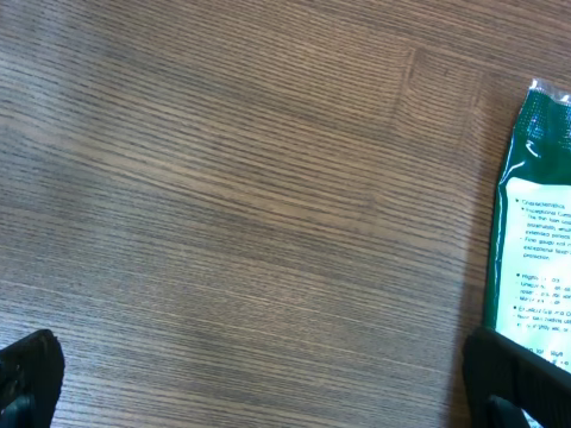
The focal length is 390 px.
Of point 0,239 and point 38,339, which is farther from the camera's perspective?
point 0,239

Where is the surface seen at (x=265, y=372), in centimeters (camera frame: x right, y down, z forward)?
(-0.9, 7.4, 17.8)

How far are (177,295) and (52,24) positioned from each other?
0.132 metres

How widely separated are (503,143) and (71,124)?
20.5cm

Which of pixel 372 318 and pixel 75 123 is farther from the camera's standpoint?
pixel 372 318

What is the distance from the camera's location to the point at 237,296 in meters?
0.176

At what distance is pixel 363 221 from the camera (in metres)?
0.186

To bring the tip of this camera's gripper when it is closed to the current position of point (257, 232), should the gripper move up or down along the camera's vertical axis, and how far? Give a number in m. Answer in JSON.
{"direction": "up", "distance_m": 0.025}

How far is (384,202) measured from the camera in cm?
18.7

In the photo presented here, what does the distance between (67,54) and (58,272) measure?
9.6 centimetres

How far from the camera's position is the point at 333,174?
0.601 feet

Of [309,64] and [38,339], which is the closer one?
[38,339]

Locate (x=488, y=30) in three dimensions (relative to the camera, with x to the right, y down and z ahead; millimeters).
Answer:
(100, -91, 196)

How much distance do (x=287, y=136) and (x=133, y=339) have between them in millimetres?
115

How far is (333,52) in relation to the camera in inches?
7.21

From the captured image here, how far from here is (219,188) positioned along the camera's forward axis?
0.174 metres

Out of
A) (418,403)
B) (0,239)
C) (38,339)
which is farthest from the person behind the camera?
(418,403)

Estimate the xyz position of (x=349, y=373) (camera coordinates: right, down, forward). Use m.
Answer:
(0.030, 0.076, 0.185)

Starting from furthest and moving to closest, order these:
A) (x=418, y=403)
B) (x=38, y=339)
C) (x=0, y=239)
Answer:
1. (x=418, y=403)
2. (x=0, y=239)
3. (x=38, y=339)

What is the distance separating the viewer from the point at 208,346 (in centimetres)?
17.4

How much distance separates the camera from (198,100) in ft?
0.567

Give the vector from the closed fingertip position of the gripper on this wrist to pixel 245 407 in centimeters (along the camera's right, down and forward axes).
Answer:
(-1.2, 5.5, 8.2)

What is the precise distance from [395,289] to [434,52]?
11.7 centimetres

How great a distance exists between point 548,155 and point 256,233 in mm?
146

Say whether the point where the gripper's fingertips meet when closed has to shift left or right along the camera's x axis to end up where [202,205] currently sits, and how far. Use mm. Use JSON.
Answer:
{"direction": "left", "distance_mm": 31}

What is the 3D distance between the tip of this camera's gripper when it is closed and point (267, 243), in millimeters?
86

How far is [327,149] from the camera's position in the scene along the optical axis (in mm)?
183
